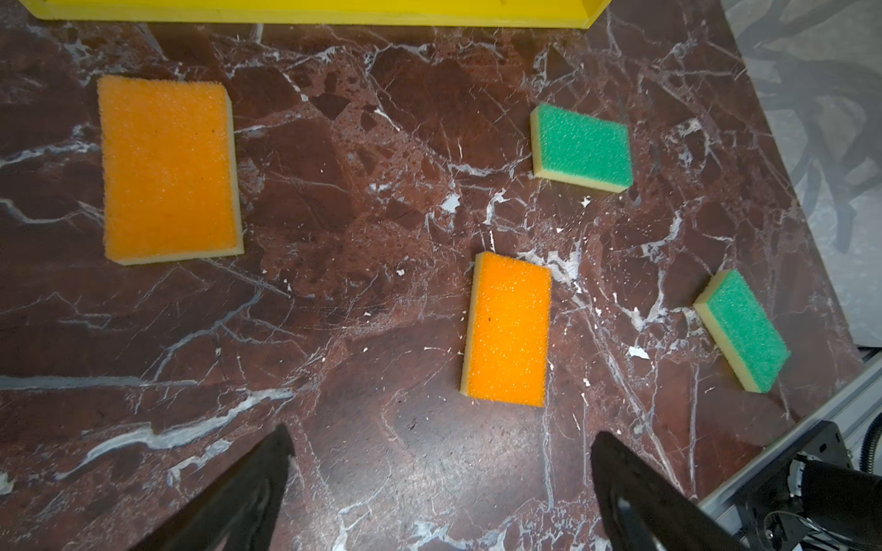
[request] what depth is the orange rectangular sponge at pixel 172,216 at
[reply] approx. 20.0cm
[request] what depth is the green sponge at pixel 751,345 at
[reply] approx. 34.9cm
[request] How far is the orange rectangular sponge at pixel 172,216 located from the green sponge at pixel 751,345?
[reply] approx. 55.9cm
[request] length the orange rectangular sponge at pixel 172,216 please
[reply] approx. 11.8cm
